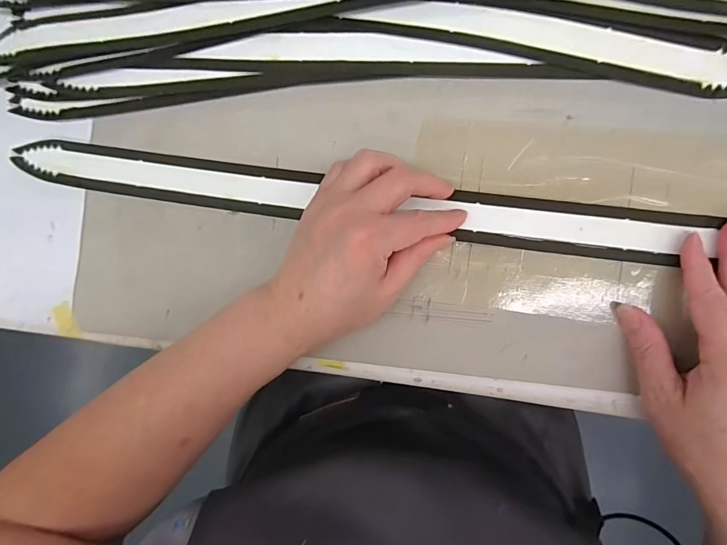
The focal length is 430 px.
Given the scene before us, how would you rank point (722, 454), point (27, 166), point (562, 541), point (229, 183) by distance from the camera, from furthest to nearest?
point (27, 166), point (229, 183), point (562, 541), point (722, 454)

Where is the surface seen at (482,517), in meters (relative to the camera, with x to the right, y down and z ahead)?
(0.079, 0.162, 0.279)

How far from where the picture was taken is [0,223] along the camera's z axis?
644 millimetres

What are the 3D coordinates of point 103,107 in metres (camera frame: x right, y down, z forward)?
(-0.206, -0.131, 0.361)

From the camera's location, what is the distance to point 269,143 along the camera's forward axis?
0.33 metres

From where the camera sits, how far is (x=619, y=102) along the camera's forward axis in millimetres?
279

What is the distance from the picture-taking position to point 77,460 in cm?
27.0

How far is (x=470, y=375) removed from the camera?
303mm

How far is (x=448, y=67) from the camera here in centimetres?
30.2

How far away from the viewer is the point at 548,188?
292 millimetres

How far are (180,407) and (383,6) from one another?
29.8 centimetres

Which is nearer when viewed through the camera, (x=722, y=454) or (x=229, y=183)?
(x=722, y=454)

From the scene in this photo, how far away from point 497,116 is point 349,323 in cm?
17.7

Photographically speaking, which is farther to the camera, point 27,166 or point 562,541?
point 27,166

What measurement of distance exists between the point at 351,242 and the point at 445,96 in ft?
0.46

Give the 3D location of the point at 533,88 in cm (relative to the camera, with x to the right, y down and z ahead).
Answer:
(11.9, -12.9, 29.2)

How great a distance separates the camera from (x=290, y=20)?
321 millimetres

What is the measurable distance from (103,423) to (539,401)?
28.3cm

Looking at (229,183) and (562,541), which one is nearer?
(562,541)

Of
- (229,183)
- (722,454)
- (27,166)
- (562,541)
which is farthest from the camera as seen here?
(27,166)

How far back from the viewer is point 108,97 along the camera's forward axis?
35.6cm

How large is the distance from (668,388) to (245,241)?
0.997ft

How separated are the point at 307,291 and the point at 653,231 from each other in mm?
234
